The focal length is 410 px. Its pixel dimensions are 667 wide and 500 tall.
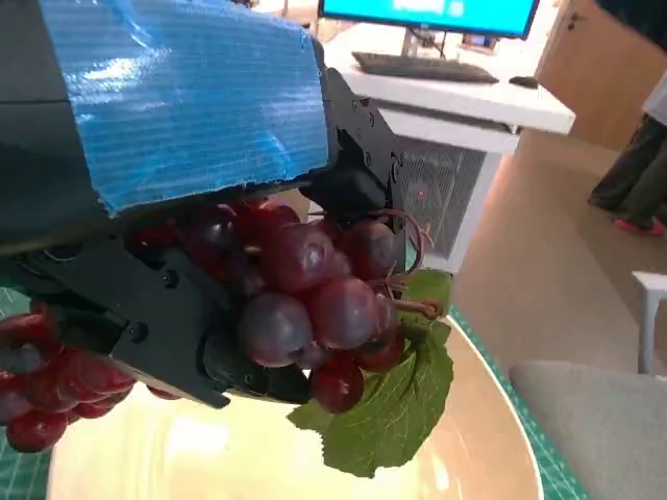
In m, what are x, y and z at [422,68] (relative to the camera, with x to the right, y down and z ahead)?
(0.251, -0.511, 1.127)

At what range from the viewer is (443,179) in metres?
1.549

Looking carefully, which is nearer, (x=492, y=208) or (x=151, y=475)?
(x=151, y=475)

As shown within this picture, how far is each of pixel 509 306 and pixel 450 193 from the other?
1.708ft

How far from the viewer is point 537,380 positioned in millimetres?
686

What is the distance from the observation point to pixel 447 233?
1.697m

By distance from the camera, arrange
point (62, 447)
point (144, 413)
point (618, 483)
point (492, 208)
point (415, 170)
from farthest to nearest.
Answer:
point (492, 208)
point (415, 170)
point (618, 483)
point (144, 413)
point (62, 447)

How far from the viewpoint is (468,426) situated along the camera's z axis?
0.247 metres

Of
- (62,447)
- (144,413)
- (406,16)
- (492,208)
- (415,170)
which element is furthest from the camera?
(492,208)

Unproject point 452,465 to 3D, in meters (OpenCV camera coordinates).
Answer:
(0.071, 0.125, 0.238)

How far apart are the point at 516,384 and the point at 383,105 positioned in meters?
0.781

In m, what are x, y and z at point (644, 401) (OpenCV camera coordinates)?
(0.524, 0.250, 0.678)

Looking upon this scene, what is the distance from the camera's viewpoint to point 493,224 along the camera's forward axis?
88.29 inches

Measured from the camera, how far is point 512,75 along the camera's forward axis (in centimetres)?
141.0

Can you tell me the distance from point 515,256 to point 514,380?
143.6 cm

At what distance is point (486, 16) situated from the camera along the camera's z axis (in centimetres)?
110.3

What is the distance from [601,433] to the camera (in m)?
0.609

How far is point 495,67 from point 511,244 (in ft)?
3.019

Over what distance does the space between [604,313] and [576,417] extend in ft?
4.308

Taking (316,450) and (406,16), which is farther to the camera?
(406,16)

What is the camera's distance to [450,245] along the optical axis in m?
1.715

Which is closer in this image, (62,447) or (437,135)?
(62,447)

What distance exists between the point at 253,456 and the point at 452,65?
1.268 m
